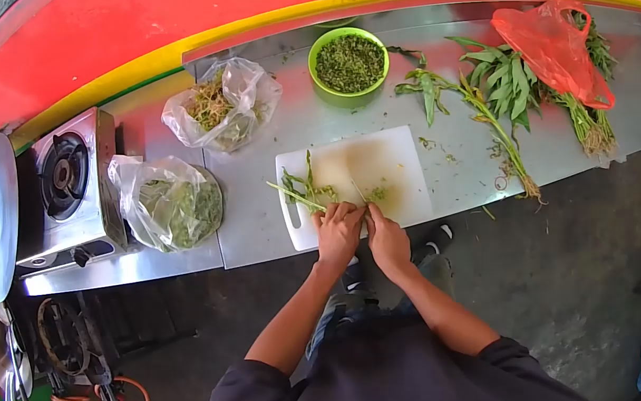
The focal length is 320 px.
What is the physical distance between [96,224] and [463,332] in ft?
2.535

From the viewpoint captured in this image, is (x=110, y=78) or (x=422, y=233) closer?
(x=110, y=78)

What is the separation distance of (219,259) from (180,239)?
102 mm

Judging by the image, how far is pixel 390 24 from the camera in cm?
74.3

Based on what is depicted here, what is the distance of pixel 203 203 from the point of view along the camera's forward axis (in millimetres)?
660

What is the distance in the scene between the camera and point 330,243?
0.603 m

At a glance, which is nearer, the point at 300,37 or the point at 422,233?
the point at 300,37

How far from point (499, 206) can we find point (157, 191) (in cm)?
144.3

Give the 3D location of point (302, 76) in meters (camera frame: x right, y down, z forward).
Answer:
(-0.047, -0.295, 0.733)

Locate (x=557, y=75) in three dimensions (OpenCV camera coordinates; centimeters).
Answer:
(53.4, -28.0, 54.7)

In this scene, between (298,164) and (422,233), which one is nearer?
(298,164)

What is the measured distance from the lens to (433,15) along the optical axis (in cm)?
71.8

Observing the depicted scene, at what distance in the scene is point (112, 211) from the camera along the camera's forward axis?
675 mm

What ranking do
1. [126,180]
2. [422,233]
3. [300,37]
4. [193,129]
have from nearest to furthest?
[126,180], [193,129], [300,37], [422,233]

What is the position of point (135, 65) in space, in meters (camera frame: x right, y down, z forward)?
(-0.480, -0.330, 0.671)

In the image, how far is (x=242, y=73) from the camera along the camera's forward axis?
663mm

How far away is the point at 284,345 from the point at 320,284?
0.147 m

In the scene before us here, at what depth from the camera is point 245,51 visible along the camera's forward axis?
0.751m

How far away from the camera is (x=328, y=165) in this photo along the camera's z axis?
2.276 feet

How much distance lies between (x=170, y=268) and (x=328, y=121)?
512mm

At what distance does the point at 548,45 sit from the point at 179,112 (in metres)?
0.897

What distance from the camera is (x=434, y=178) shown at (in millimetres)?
676

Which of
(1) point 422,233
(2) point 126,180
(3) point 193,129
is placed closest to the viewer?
(2) point 126,180
